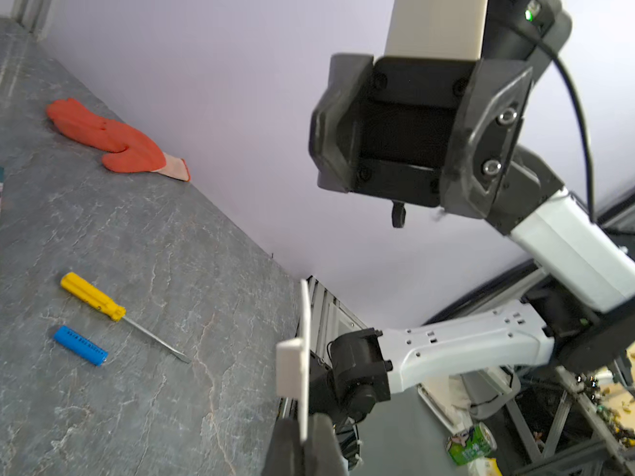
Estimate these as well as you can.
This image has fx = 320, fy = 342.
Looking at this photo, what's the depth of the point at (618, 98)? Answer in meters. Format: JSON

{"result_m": 0.580}

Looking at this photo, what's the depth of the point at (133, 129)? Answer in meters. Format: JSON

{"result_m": 0.572}

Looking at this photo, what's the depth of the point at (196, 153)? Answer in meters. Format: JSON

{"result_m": 0.642}

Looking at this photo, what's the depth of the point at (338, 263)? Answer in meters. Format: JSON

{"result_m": 0.725}

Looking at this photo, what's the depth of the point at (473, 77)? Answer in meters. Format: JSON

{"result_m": 0.133}

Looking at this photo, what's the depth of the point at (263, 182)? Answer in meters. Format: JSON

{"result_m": 0.657}

